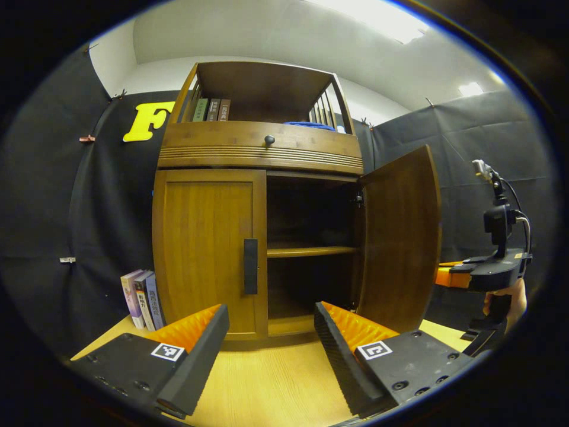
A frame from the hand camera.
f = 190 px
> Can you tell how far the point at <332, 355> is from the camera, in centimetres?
8.1 centimetres
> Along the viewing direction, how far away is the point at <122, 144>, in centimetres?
65.8 centimetres
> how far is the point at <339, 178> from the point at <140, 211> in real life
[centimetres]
86.6 centimetres
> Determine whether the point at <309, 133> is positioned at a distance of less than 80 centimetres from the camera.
yes
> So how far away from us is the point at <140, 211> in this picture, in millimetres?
711 millimetres
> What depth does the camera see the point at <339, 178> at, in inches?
20.3 inches
